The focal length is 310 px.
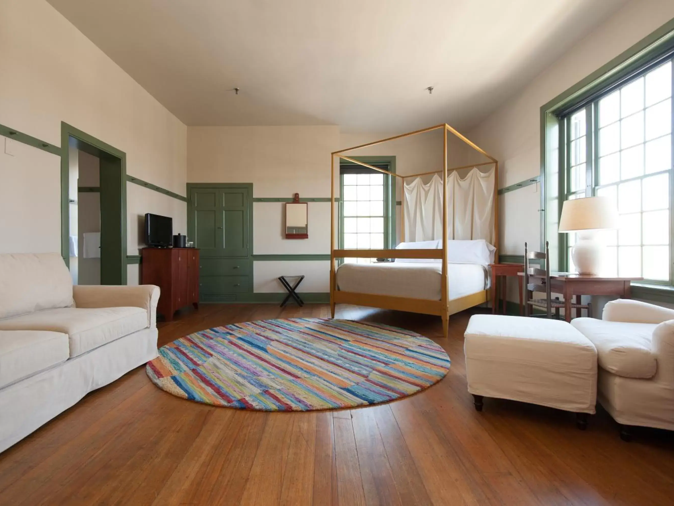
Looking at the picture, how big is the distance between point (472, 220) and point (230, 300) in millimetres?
4250

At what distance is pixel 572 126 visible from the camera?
376 cm

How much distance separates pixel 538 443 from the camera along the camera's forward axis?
1509mm

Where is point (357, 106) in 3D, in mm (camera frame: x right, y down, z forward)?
(295, -2226, 4732)

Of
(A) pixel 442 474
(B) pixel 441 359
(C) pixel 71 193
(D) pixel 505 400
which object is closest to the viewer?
(A) pixel 442 474

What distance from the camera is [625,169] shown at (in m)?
3.08

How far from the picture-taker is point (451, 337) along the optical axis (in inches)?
130

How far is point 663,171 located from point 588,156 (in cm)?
85

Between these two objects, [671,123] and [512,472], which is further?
[671,123]

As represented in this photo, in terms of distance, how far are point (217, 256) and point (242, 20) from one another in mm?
3548

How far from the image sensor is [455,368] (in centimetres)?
244

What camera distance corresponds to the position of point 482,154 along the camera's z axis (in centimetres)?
519

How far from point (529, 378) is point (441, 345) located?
134 cm

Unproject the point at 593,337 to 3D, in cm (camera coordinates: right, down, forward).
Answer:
(140, 47, 178)

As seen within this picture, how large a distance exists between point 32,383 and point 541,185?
4.90 meters

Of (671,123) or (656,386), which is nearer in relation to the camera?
(656,386)

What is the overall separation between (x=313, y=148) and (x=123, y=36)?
2970 millimetres

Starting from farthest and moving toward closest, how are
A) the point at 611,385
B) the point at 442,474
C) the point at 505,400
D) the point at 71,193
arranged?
the point at 71,193, the point at 505,400, the point at 611,385, the point at 442,474

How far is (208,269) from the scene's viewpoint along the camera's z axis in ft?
17.3

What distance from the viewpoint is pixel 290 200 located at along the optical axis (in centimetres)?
540

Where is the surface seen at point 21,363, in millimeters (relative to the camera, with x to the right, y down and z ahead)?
(-1498, 523, 1377)

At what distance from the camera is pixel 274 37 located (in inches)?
123

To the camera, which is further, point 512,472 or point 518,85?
point 518,85
